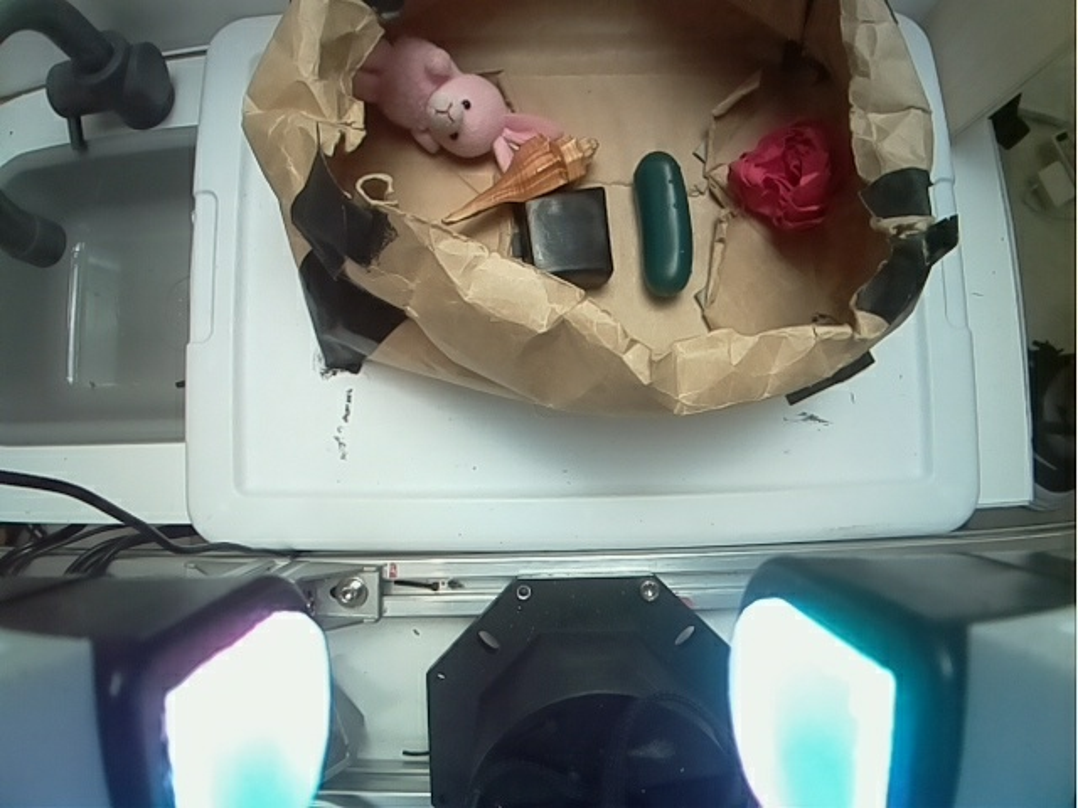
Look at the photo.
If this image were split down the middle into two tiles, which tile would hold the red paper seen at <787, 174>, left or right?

right

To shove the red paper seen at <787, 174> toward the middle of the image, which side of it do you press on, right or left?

right

